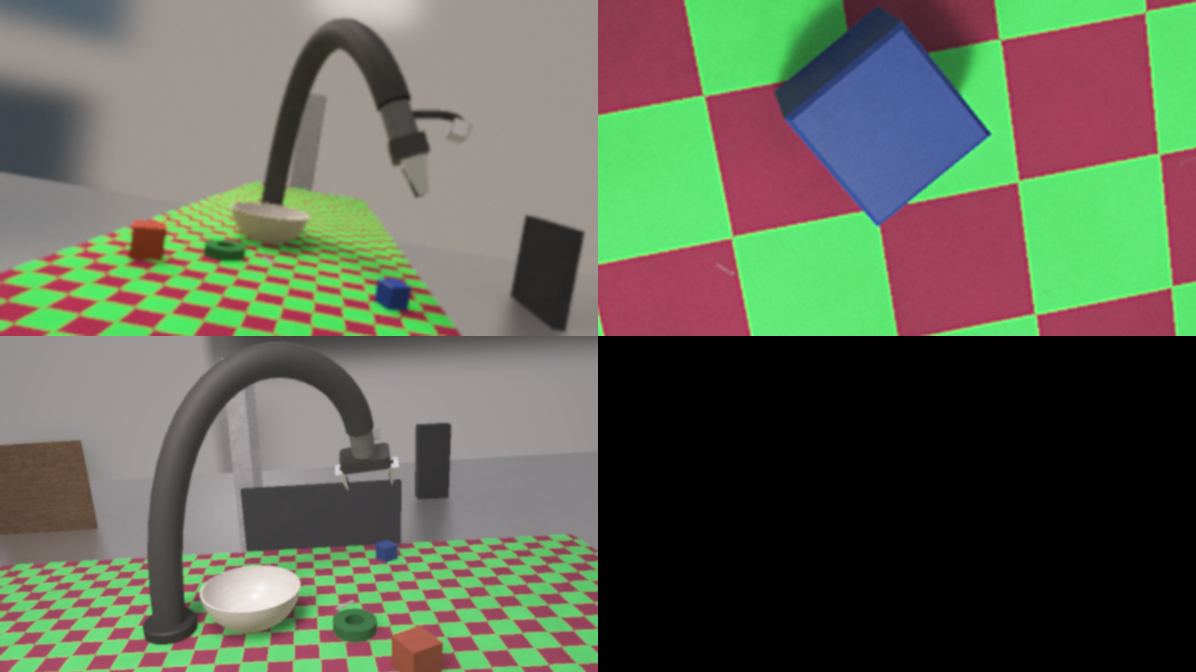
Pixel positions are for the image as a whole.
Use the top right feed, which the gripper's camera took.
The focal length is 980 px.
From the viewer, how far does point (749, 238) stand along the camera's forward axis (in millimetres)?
262

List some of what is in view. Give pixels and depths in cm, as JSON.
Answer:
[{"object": "cube", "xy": [880, 115], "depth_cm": 22.3}]

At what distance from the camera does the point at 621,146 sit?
0.248 meters

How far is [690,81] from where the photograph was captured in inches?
9.73

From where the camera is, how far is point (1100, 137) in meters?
0.273
